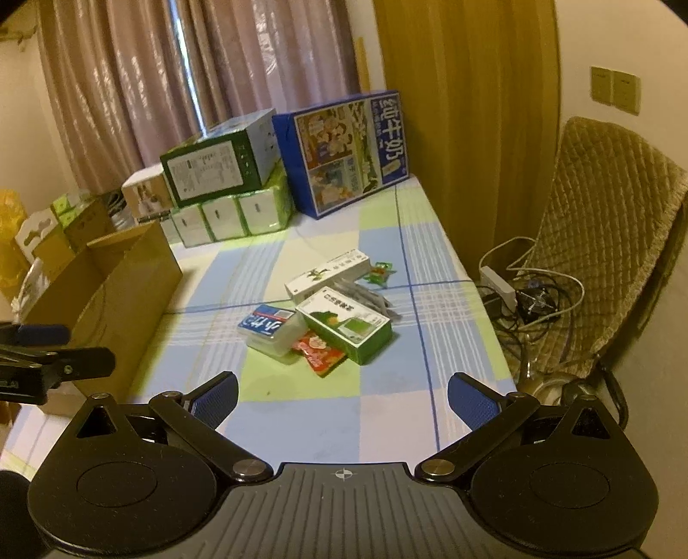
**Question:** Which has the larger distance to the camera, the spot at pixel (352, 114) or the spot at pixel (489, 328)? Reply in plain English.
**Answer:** It would be the spot at pixel (352, 114).

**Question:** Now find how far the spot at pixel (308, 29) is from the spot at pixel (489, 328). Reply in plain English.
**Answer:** My estimate is 1.558 meters.

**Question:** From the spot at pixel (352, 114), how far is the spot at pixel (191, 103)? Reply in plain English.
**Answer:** About 1.216 meters apart.

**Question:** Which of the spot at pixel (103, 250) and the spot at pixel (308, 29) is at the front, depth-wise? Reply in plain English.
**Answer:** The spot at pixel (103, 250) is in front.

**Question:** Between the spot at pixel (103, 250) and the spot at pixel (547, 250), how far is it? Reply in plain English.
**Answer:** My estimate is 1.109 meters.

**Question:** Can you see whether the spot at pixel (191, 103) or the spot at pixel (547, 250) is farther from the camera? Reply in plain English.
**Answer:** Looks like the spot at pixel (191, 103).

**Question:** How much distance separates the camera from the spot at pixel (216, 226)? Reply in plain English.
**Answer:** The camera is 0.644 meters from the spot at pixel (216, 226).

